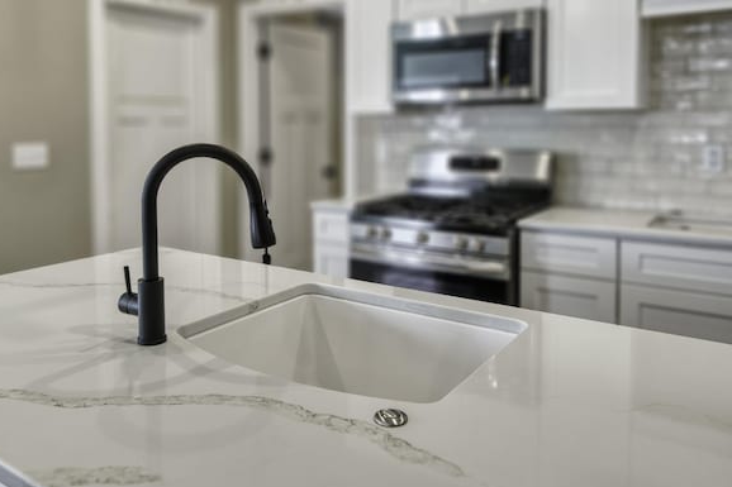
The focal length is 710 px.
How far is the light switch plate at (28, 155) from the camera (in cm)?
366.0
